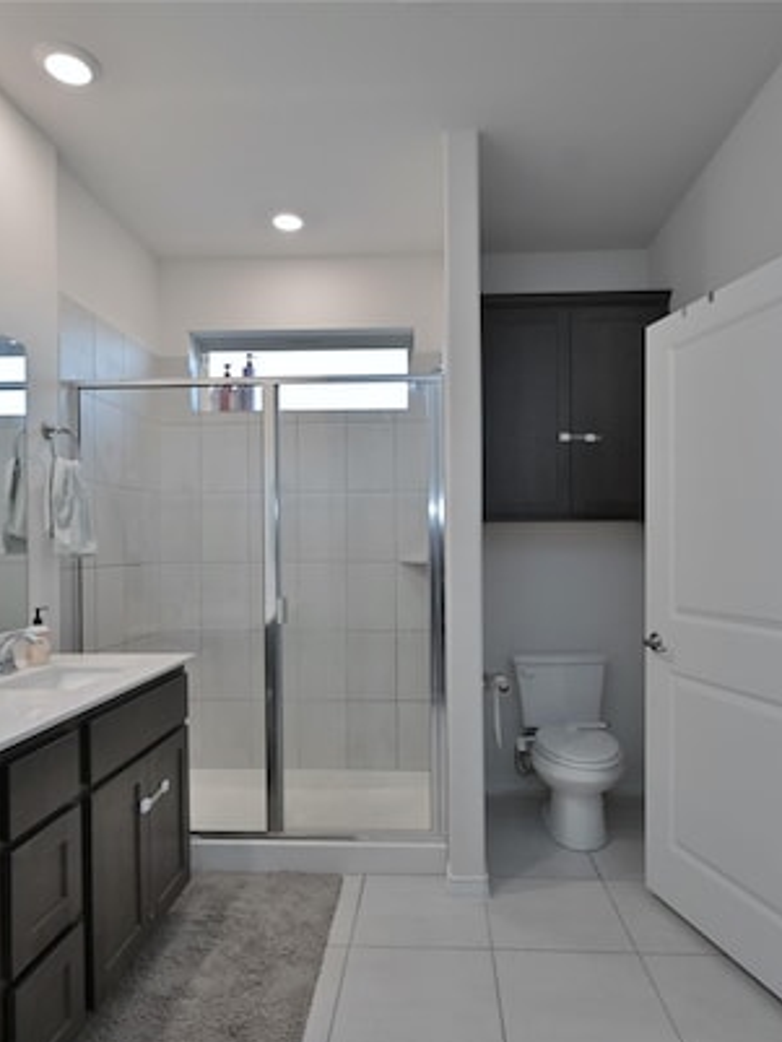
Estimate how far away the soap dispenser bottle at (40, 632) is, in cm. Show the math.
Edges: (38, 606), (37, 665)
Actual span ~ 18.5 cm
Span in pixels = sqrt((38 - 37)**2 + (665 - 606)**2) = 59 px
Focal length ~ 690 px
Depth = focal length * actual span / span in pixels = 690 * 18.5 / 59 = 216.4 cm
